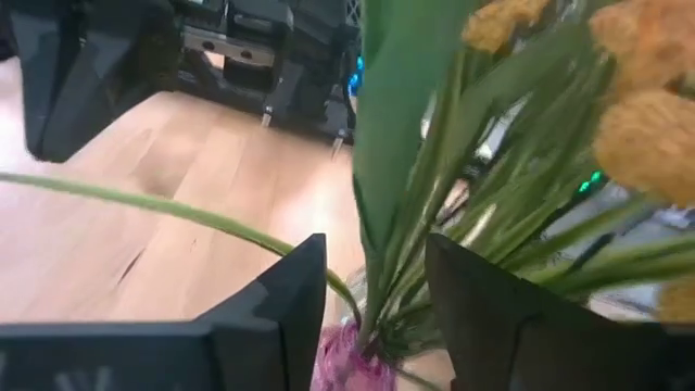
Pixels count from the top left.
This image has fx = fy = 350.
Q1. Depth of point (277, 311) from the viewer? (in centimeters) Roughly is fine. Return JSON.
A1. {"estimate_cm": 6}

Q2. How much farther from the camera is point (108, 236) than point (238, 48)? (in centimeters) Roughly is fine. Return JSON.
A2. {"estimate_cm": 10}

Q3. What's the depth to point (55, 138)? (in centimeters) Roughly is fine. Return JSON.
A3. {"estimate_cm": 14}

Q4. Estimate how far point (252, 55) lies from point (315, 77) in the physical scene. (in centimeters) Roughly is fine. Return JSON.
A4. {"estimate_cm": 30}

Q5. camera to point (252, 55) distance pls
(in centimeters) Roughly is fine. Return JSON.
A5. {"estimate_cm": 19}

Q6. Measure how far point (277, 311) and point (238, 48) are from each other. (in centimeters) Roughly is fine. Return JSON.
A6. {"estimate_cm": 16}

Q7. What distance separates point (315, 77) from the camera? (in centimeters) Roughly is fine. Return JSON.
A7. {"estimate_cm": 47}

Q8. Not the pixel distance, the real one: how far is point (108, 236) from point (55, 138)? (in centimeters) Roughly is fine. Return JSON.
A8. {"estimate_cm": 18}

